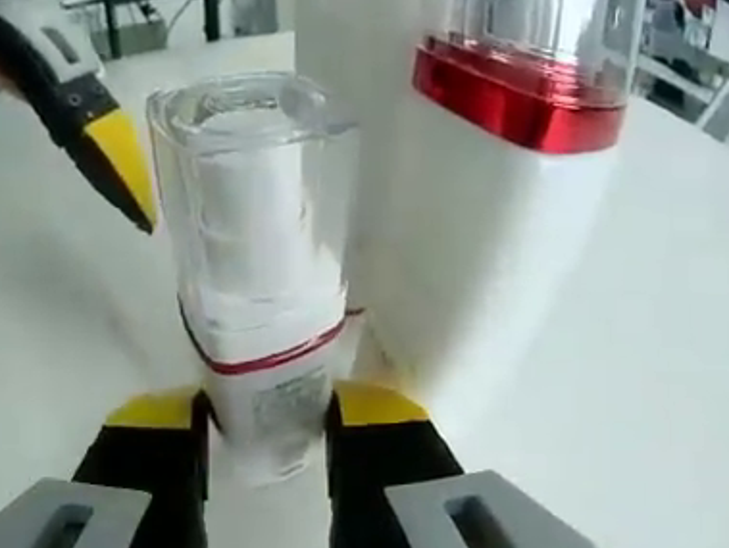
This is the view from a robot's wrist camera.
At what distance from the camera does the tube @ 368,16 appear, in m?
The depth is 0.086 meters.
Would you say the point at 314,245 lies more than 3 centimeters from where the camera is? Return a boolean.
True
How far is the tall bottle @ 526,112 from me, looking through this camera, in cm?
5.6 centimeters or so.
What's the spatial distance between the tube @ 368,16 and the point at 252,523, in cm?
Around 15.3 centimeters, point to point.
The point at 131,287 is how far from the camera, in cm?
17.8 centimeters.
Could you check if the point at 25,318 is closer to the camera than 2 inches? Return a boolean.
False
